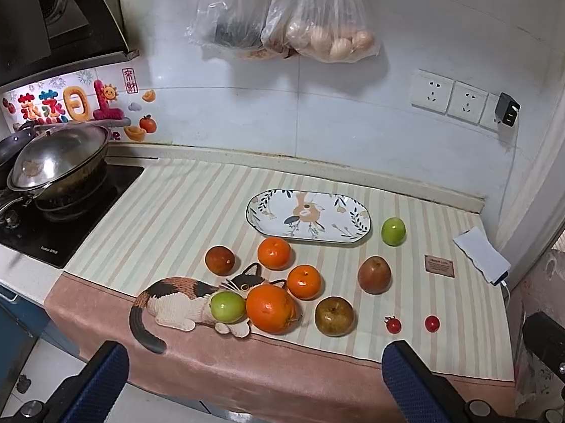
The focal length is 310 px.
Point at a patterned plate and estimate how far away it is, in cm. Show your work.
Position in the image: (284, 214)
Edge pixels: (246, 210), (370, 221)
Size in the image = sqrt((370 - 246)**2 + (221 - 210)**2) = 124 px
Actual size ~ 28.1 cm
Distance = focal length * actual size / size in the image = 310 * 28.1 / 124 = 70.2 cm
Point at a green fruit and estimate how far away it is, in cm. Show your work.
Position in the image: (228, 307)
Edge pixels: (210, 307), (244, 307)
Size in the image = 244 - 210 = 34 px
Actual size ~ 5.7 cm
Distance = focal length * actual size / size in the image = 310 * 5.7 / 34 = 52.0 cm
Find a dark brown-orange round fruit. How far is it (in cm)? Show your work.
Position in the image: (220, 259)
Edge pixels: (206, 253), (233, 267)
Size in the image = sqrt((233 - 206)**2 + (267 - 253)**2) = 30 px
Actual size ~ 5.8 cm
Distance = focal length * actual size / size in the image = 310 * 5.8 / 30 = 59.9 cm
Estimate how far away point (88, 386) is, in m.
0.083
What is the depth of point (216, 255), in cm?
57.1
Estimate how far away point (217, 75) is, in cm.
66.7
